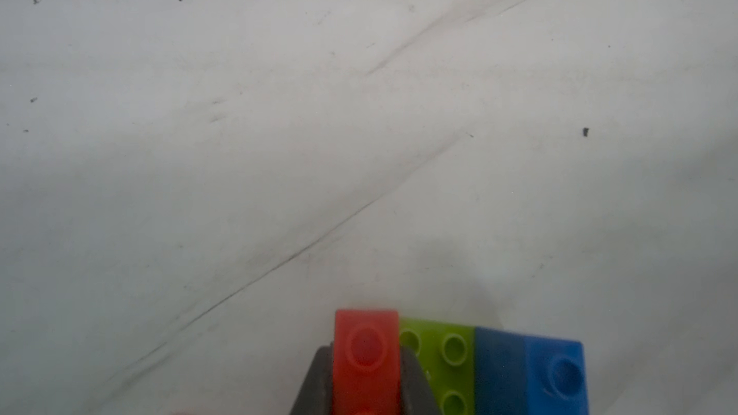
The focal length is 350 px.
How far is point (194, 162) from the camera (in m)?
0.146
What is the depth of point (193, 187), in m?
0.143
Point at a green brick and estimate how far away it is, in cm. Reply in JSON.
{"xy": [440, 341], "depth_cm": 11.2}
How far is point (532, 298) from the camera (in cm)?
13.7
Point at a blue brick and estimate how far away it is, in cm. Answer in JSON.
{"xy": [530, 384], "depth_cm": 8.4}
